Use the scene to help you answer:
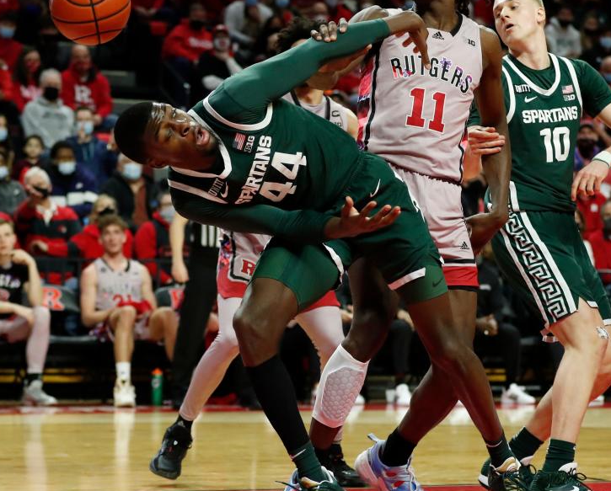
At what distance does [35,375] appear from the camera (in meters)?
10.3

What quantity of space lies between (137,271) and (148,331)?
557mm

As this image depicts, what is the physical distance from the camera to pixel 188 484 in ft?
17.2

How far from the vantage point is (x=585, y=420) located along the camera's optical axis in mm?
9061

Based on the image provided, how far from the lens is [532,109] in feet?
16.2

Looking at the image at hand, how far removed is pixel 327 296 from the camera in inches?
231

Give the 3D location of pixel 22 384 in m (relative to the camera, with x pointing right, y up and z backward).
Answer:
(-2.61, -1.28, -10.93)

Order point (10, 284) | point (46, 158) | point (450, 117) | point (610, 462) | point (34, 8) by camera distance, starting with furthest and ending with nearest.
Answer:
point (34, 8) > point (46, 158) > point (10, 284) > point (610, 462) > point (450, 117)

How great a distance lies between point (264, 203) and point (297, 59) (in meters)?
0.50

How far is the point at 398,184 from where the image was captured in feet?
13.8

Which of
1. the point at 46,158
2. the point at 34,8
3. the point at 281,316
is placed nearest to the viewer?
the point at 281,316

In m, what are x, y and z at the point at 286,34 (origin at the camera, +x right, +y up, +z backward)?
(-0.09, 1.02, -5.69)

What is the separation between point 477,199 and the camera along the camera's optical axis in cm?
1297

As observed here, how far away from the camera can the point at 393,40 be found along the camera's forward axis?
459 centimetres

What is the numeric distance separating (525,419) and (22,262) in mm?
4614

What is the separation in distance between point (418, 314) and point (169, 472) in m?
1.66

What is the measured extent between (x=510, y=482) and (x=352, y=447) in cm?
283

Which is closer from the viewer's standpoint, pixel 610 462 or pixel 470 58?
pixel 470 58

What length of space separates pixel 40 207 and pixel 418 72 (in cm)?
735

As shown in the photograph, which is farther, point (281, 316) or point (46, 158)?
point (46, 158)

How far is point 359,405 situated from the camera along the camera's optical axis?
34.4 ft

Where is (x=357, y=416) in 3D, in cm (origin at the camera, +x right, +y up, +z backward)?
(41, -134, -923)

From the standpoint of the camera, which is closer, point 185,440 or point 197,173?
point 197,173
